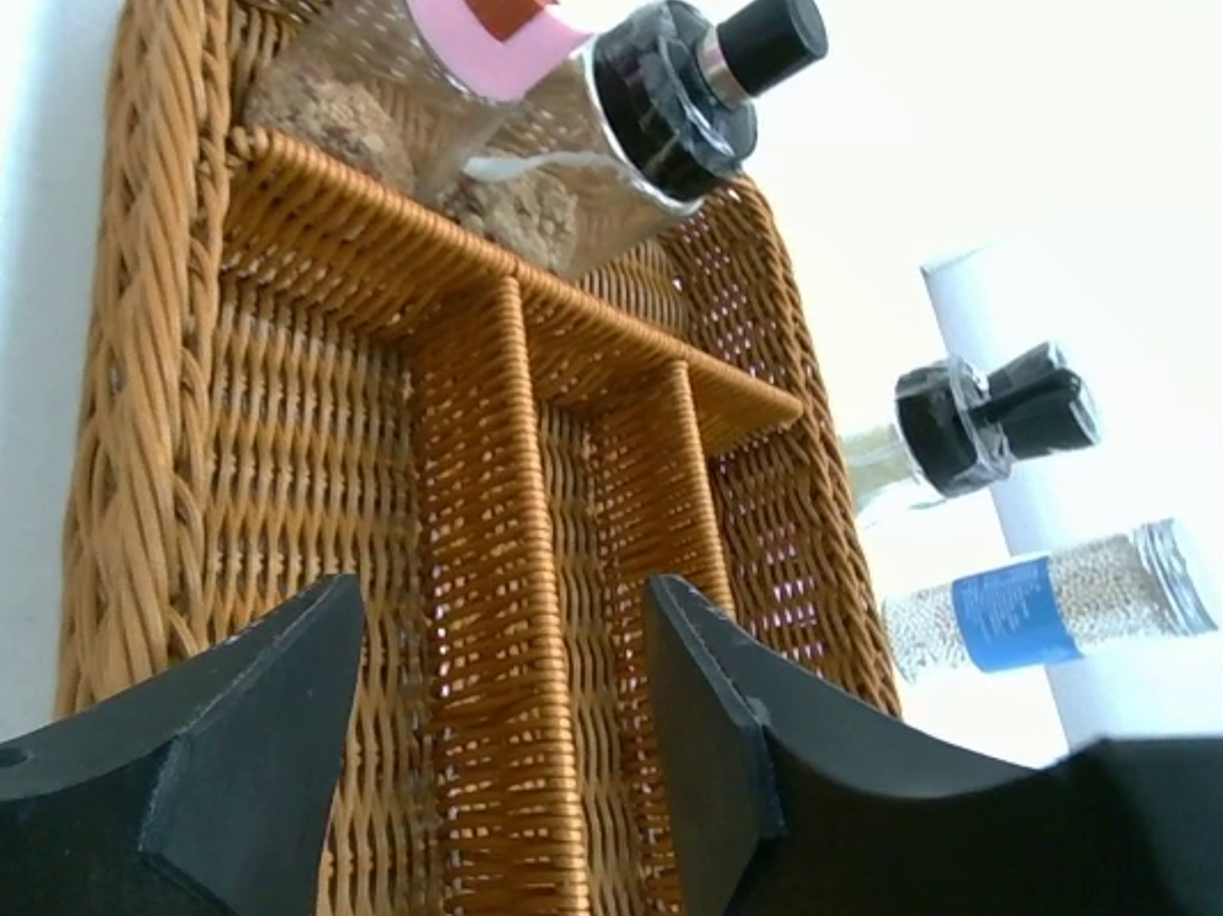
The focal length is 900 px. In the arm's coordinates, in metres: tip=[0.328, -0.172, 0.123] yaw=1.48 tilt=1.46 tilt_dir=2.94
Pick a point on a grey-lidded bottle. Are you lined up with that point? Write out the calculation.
Grey-lidded bottle: at (643, 125)
Going straight down, the gripper lands at: (204, 722)
Gap right in the picture: about 0.051 m
Gap up in the picture: about 0.166 m
Picture right, in the arm's axes = (cos(yaw), sin(yaw)) = (cos(1.48), sin(1.48)) = (0.091, 0.996)
Picture up, in the arm's axes = (-sin(yaw), cos(yaw)) = (-0.996, 0.091)
Move = gap right * picture right + gap up * picture up = 0.051 * (0.091, 0.996) + 0.166 * (-0.996, 0.091) = (-0.161, 0.066) m
Goal = tip + move = (0.328, -0.172) + (-0.161, 0.066) = (0.167, -0.106) m
Length of the move = sqrt((-0.161)^2 + 0.066^2) = 0.174 m
Lined up (within 0.02 m)? 0.174 >= 0.02, so no
